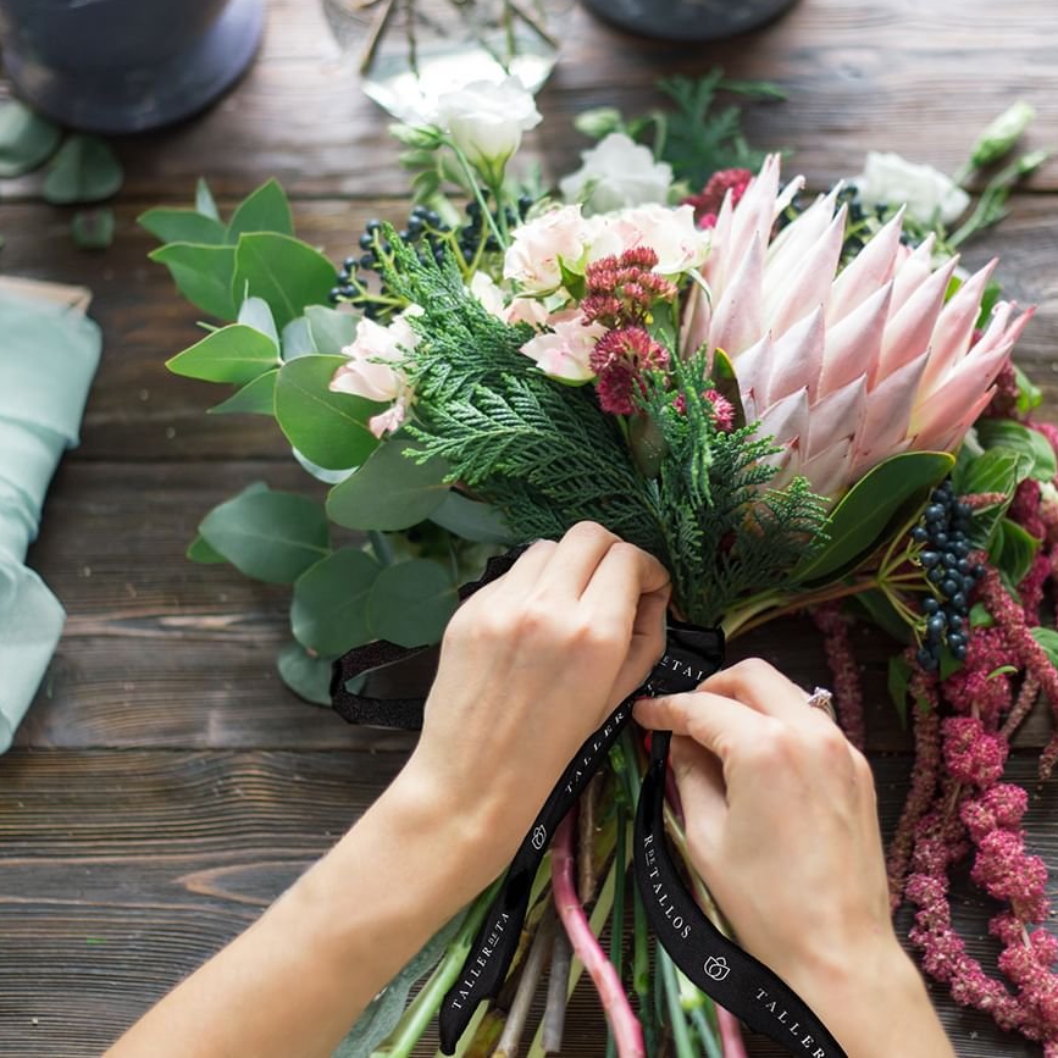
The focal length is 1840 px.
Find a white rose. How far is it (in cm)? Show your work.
Position in the image: (652, 234)
Opposite edges: (591, 230), (707, 242)
Size in the image = sqrt((707 - 591)^2 + (242 - 230)^2) = 117 px
True size: about 4.2 cm
Depth = focal length * true size / size in the image = 1840 * 4.2 / 117 = 66.1 cm
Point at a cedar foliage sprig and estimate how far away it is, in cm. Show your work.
Position in the image: (593, 455)
Opposite edges: (382, 281), (796, 565)
Size in the image = sqrt((796 - 382)^2 + (565 - 281)^2) = 502 px
True size: about 18.3 cm
Depth = focal length * true size / size in the image = 1840 * 18.3 / 502 = 67.1 cm
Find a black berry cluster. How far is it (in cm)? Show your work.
Position in the image: (946, 575)
Opposite edges: (935, 668), (946, 481)
Size in the image = sqrt((946 - 935)^2 + (668 - 481)^2) = 187 px
True size: about 7.2 cm
Depth = focal length * true size / size in the image = 1840 * 7.2 / 187 = 70.8 cm
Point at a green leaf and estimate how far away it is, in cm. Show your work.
Position in the image: (874, 508)
Opposite edges: (797, 580), (950, 453)
Size in the image = sqrt((950 - 797)^2 + (580 - 453)^2) = 199 px
True size: about 7.5 cm
Depth = focal length * true size / size in the image = 1840 * 7.5 / 199 = 69.3 cm
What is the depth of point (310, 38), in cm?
95.6
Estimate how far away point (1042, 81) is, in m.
0.920
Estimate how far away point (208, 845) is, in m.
0.802
